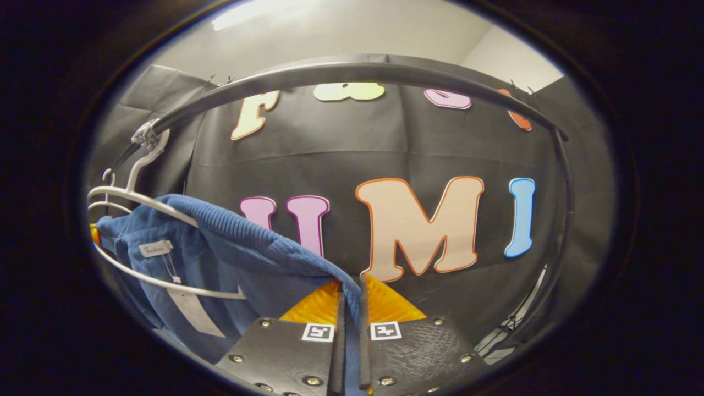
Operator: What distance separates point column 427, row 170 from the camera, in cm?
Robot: 42.4cm
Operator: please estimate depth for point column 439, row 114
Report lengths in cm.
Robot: 47.0cm
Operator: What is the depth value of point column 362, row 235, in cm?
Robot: 41.9cm
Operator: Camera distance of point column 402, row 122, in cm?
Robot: 45.7cm
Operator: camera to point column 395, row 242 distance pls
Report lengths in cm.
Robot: 40.7cm
